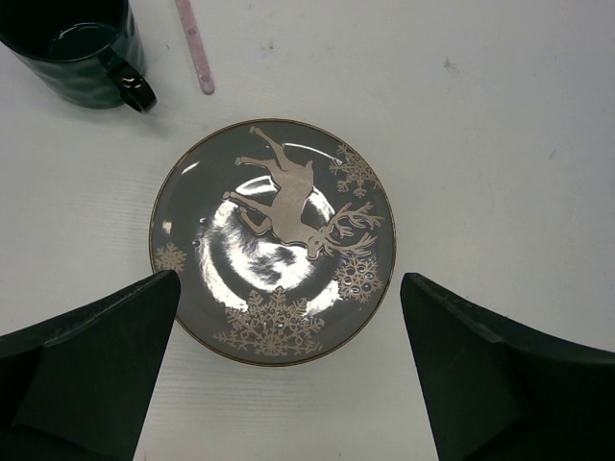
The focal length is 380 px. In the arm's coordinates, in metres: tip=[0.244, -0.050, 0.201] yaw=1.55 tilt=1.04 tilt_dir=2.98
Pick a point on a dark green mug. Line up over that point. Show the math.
Dark green mug: pixel (80, 45)
Going straight down, the gripper lands at: (249, 284)
Offset right in the picture ≈ -0.148 m
Offset up in the picture ≈ 0.198 m
Picture right, in the arm's axes = (cos(yaw), sin(yaw)) = (cos(1.55), sin(1.55)) = (0.021, 1.000)
Picture up, in the arm's axes = (-sin(yaw), cos(yaw)) = (-1.000, 0.021)
Move = offset right × picture right + offset up × picture up = -0.148 × (0.021, 1.000) + 0.198 × (-1.000, 0.021) = (-0.201, -0.144) m
Target = tip + move = (0.244, -0.050) + (-0.201, -0.144) = (0.043, -0.194) m
Length of the move = √((-0.201)² + (-0.144)²) = 0.247 m
Lined up before the move (within 0.02 m)? 0.247 ≥ 0.02, so no
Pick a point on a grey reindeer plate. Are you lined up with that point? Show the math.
Grey reindeer plate: pixel (272, 220)
Going straight down, the gripper lands at: (249, 284)
Offset right in the picture ≈ 0.019 m
Offset up in the picture ≈ 0.057 m
Picture right, in the arm's axes = (cos(yaw), sin(yaw)) = (cos(1.55), sin(1.55)) = (0.021, 1.000)
Picture up, in the arm's axes = (-sin(yaw), cos(yaw)) = (-1.000, 0.021)
Move = offset right × picture right + offset up × picture up = 0.019 × (0.021, 1.000) + 0.057 × (-1.000, 0.021) = (-0.057, 0.020) m
Target = tip + move = (0.244, -0.050) + (-0.057, 0.020) = (0.187, -0.030) m
Length of the move = √((-0.057)² + 0.020²) = 0.060 m
Lined up (within 0.02 m)? 0.060 ≥ 0.02, so no
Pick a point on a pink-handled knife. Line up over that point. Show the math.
Pink-handled knife: pixel (195, 43)
Going straight down, the gripper lands at: (249, 284)
Offset right in the picture ≈ -0.056 m
Offset up in the picture ≈ 0.217 m
Picture right, in the arm's axes = (cos(yaw), sin(yaw)) = (cos(1.55), sin(1.55)) = (0.021, 1.000)
Picture up, in the arm's axes = (-sin(yaw), cos(yaw)) = (-1.000, 0.021)
Move = offset right × picture right + offset up × picture up = -0.056 × (0.021, 1.000) + 0.217 × (-1.000, 0.021) = (-0.218, -0.051) m
Target = tip + move = (0.244, -0.050) + (-0.218, -0.051) = (0.026, -0.101) m
Length of the move = √((-0.218)² + (-0.051)²) = 0.224 m
Lined up before the move (within 0.02 m)? 0.224 ≥ 0.02, so no
